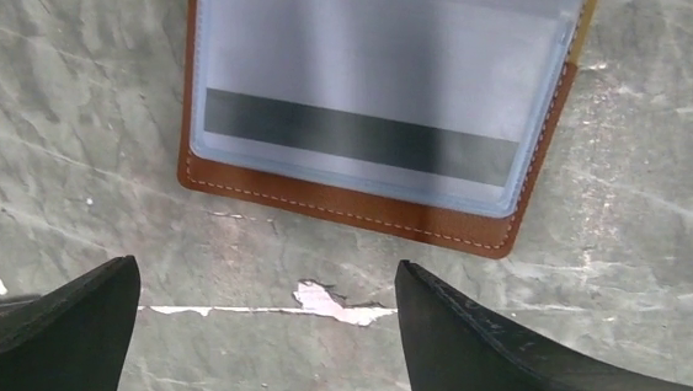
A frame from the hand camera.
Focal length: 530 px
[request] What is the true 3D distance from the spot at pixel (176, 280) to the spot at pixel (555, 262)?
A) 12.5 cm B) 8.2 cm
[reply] A
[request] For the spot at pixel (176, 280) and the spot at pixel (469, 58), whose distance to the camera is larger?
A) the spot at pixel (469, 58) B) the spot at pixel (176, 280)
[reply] B
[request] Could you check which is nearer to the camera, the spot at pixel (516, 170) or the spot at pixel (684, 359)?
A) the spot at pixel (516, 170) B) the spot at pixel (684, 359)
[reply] A
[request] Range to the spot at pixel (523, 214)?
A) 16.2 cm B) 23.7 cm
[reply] A
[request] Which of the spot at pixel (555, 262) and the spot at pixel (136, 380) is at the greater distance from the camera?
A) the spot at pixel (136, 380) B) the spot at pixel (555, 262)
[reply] A
